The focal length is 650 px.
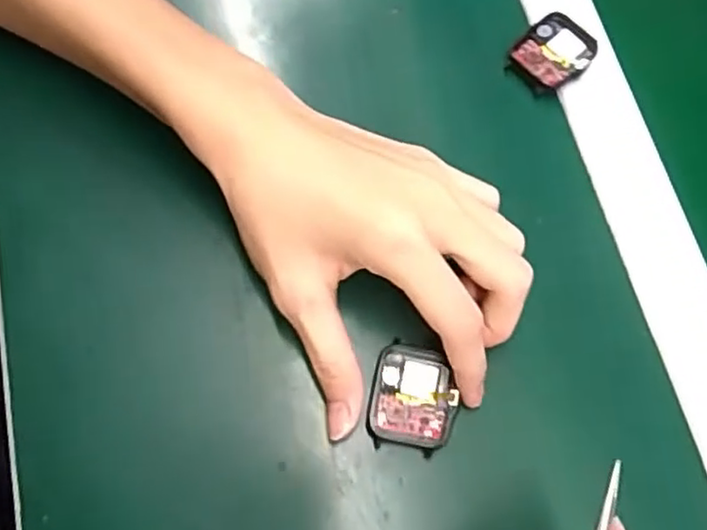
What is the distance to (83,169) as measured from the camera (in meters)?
0.32

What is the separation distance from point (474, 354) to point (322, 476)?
0.09 m

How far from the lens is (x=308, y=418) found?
0.30 metres

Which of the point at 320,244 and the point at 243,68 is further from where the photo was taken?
the point at 243,68

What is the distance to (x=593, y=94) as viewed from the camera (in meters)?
0.35

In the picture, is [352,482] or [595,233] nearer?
[352,482]

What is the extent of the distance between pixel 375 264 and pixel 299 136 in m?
0.07

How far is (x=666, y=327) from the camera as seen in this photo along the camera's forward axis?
315 mm

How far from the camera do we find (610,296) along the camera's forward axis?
323mm

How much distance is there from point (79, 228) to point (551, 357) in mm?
238

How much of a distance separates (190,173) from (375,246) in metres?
0.12

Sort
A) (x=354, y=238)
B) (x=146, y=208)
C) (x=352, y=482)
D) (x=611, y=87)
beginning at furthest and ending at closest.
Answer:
(x=611, y=87) > (x=146, y=208) > (x=352, y=482) > (x=354, y=238)

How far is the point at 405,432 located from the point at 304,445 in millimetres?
46

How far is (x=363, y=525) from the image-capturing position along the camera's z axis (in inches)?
11.12

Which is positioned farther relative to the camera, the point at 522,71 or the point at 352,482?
the point at 522,71

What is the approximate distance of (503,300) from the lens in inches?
10.98

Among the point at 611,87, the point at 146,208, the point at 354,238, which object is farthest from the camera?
the point at 611,87

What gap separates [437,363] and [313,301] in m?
0.07

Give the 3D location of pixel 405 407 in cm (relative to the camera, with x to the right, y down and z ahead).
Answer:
(2.4, 6.4, 29.3)

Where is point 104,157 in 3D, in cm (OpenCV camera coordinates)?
(-12.1, -5.2, 32.3)

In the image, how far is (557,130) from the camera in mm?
350

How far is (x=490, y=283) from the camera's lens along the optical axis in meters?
0.28

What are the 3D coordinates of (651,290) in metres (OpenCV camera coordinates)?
(0.147, 0.013, 0.319)
